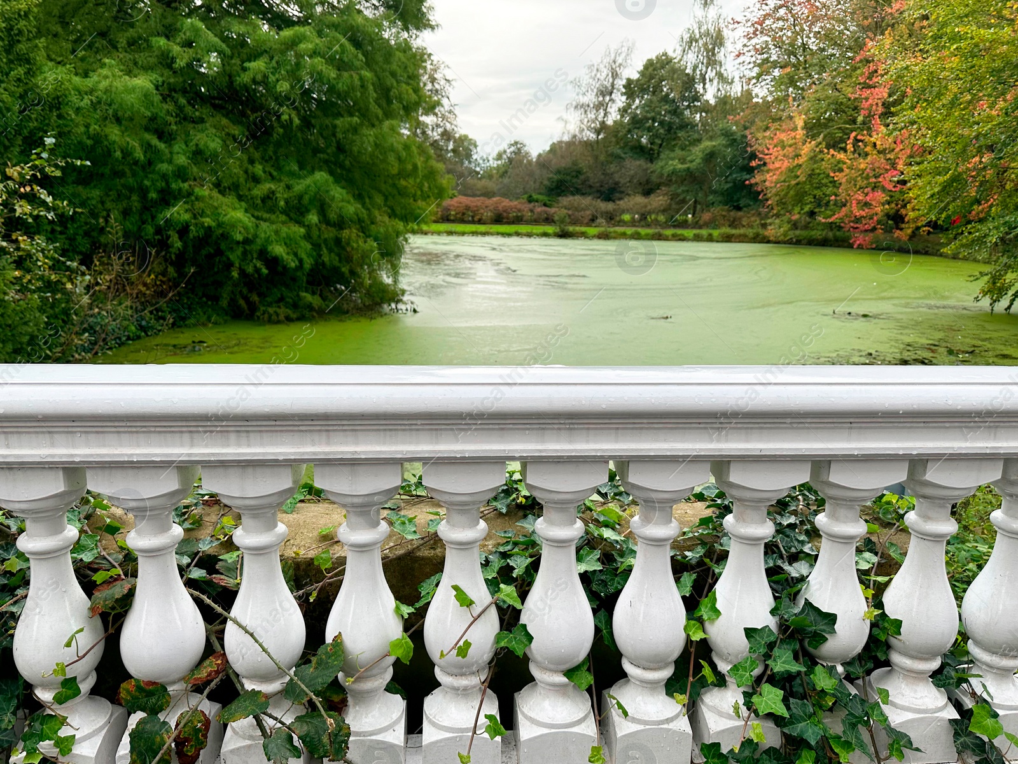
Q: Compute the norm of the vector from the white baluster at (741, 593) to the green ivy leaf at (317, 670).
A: 75.6 centimetres
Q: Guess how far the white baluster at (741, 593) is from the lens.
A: 157.1 centimetres
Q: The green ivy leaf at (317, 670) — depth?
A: 154.9 centimetres
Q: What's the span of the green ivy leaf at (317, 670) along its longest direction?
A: 14.7 centimetres
